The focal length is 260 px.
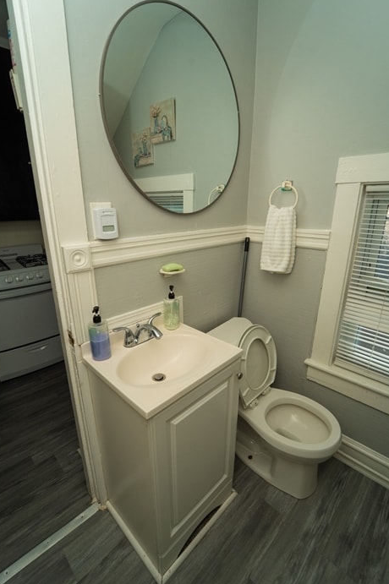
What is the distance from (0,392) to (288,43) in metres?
2.95

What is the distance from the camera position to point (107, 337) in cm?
104

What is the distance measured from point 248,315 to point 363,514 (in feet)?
3.78

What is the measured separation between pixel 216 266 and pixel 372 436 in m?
1.25

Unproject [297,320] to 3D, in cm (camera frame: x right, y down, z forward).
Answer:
(62, 17, 159)

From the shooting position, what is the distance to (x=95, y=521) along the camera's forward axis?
1.26m

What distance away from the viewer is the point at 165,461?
0.90 m

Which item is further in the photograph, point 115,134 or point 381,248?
point 381,248

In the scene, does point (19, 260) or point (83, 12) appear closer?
point (83, 12)

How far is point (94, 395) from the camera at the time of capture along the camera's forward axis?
3.64ft

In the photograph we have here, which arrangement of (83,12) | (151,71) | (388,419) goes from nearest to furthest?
(83,12) < (151,71) < (388,419)

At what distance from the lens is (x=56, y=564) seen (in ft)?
3.62

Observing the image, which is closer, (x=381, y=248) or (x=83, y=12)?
(x=83, y=12)

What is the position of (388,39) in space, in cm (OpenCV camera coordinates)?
(77, -101, 105)

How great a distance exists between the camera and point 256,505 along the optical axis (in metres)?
1.34

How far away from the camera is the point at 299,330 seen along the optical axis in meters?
1.59

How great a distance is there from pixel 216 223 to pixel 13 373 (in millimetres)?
2088

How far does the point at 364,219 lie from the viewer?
128 cm

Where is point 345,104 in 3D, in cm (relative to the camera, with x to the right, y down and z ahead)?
(68, -85, 119)

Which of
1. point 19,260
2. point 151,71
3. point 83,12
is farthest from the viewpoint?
point 19,260

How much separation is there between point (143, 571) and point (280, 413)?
943 millimetres

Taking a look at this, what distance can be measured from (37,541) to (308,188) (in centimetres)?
211

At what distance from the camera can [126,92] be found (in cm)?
101
